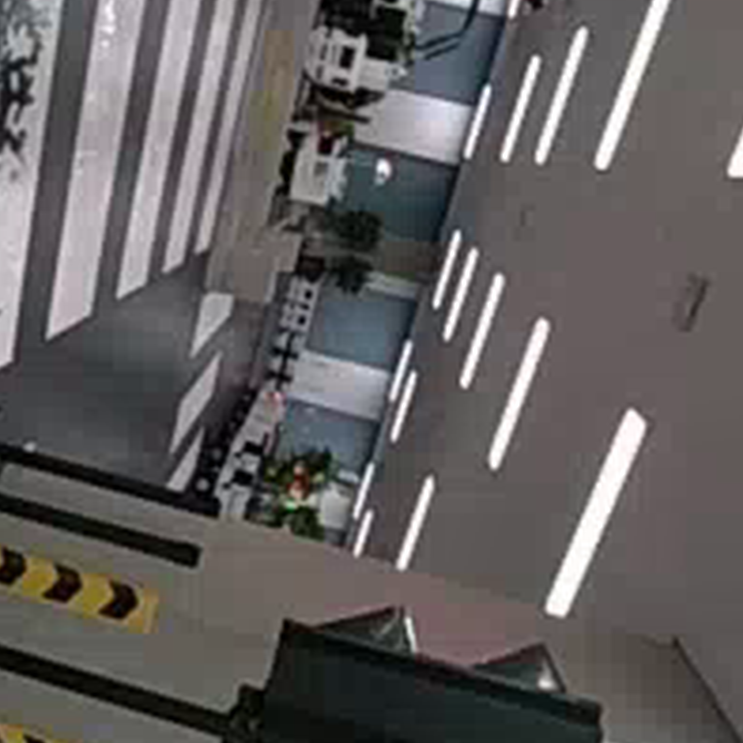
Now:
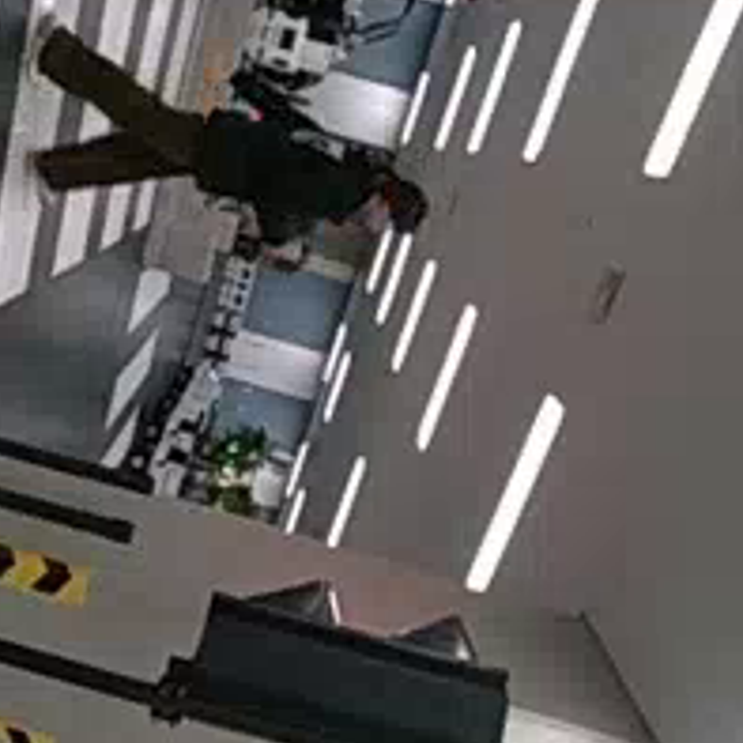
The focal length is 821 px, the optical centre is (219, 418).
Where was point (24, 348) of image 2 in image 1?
[87, 373]
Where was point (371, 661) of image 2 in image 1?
[451, 692]
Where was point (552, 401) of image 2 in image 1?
[633, 416]
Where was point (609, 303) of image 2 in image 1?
[693, 313]
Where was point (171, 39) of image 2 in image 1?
[231, 58]
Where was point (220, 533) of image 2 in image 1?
[288, 556]
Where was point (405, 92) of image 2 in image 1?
[467, 105]
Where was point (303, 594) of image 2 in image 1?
[375, 620]
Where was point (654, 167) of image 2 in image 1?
[739, 170]
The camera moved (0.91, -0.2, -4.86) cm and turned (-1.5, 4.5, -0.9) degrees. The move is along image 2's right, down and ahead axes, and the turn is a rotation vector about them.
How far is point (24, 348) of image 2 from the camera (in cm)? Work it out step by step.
In image 1: (87, 373)
Lens distortion: small
With the camera's turn undone = (87, 373) rotated by (1.5, -4.5, 0.9) degrees = (20, 348)
Disparity in x = 20 − 24 = -4 px, too small to triangulate
Depth ≈ 409.7 cm
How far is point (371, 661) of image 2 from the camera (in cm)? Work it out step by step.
In image 1: (451, 692)
Lens distortion: small
With the camera's turn undone = (451, 692) rotated by (1.5, -4.5, 0.9) degrees = (377, 667)
Disparity in x = 377 − 371 = 6 px, too small to triangulate
Depth ≈ 186.3 cm
